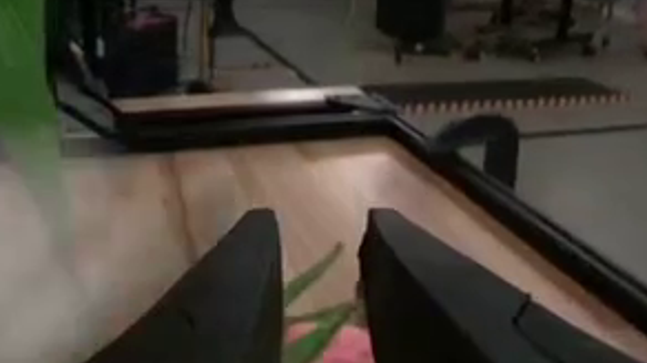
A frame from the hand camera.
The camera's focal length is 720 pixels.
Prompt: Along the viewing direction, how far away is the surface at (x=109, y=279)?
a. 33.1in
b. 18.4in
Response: b.

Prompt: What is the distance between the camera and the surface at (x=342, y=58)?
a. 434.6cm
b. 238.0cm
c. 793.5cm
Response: a.

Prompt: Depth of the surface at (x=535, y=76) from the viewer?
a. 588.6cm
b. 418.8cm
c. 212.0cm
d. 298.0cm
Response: b.

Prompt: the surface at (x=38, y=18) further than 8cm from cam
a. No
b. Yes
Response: b.

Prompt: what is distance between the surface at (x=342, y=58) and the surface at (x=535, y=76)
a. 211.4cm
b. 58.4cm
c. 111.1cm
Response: c.

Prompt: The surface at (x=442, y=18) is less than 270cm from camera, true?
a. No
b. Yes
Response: a.

